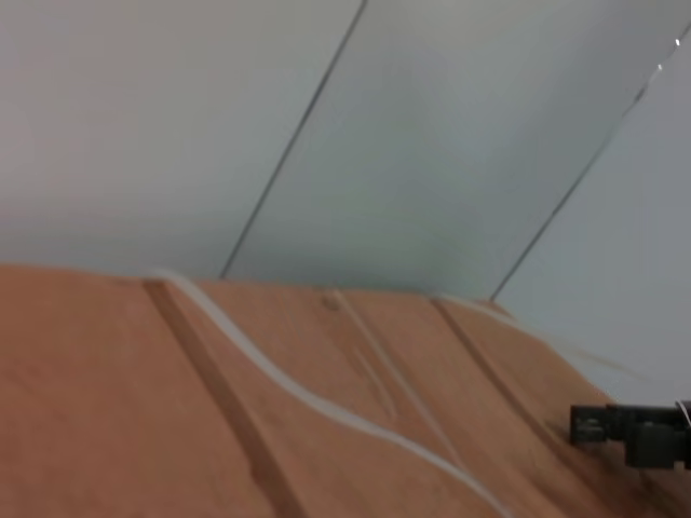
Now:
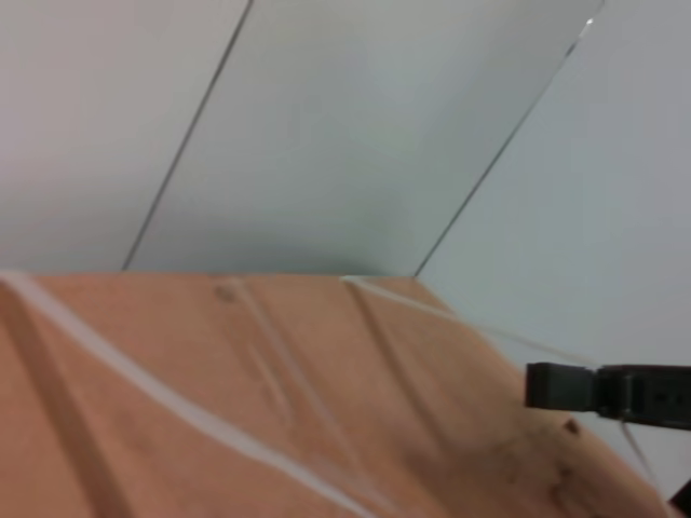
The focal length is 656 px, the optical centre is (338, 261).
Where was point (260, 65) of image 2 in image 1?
[344, 104]
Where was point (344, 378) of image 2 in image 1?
[438, 380]
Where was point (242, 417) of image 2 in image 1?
[354, 405]
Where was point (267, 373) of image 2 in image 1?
[371, 371]
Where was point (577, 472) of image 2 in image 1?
[659, 478]
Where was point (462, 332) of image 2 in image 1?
[543, 349]
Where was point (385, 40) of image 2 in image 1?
[461, 78]
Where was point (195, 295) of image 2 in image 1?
[305, 303]
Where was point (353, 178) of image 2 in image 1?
[428, 208]
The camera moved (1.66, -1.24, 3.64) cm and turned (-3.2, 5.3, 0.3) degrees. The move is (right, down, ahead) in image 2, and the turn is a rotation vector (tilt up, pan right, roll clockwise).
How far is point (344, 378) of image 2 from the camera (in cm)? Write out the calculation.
Same point in image 1: (438, 380)
Lens distortion: small
Corrected for the turn = (438, 380) rotated by (3.2, -5.3, -0.3) degrees = (377, 341)
Shift in y = 341 - 378 = -37 px
Pixels from centre = 341 - 261 = 80 px
Depth = (focal length * move down - pixels from centre * move ahead) / shift = (656 * (-1.24) - 80 * 3.64) / (-37) = (-813.44 - 291.2) / (-37) = -1104.64 / (-37) = 29.9 cm
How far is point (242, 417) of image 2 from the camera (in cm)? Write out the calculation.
Same point in image 1: (354, 405)
Lens distortion: small
Corrected for the turn = (354, 405) rotated by (3.2, -5.3, -0.3) degrees = (294, 367)
Shift in x = 294 - 242 = 52 px
Pixels from centre = 294 - 338 = -44 px
Depth = (focal length * move right - pixels from centre * move ahead) / shift = (656 * 1.66 - (-44) * 3.64) / 52 = (1088.96 - (-160.16)) / 52 = 1249.12 / 52 = 24.0 cm
